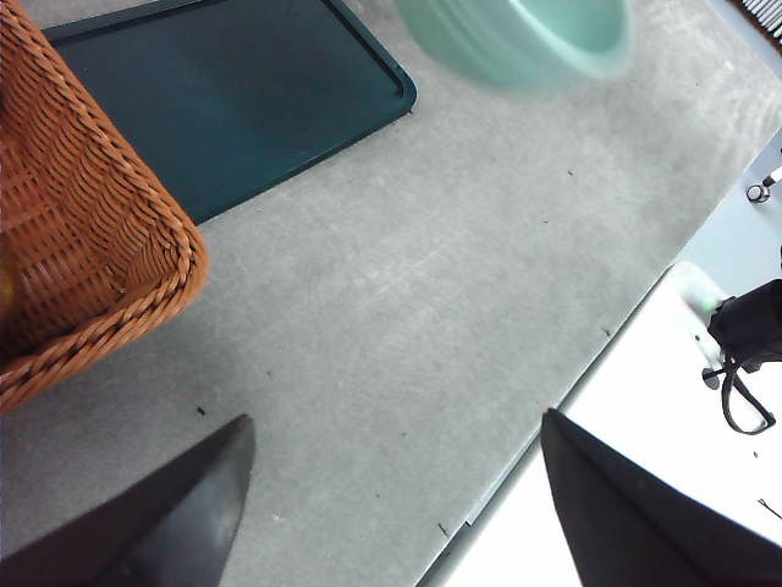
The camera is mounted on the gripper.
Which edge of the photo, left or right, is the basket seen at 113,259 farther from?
right
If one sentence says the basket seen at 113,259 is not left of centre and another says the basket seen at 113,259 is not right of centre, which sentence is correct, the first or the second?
the second
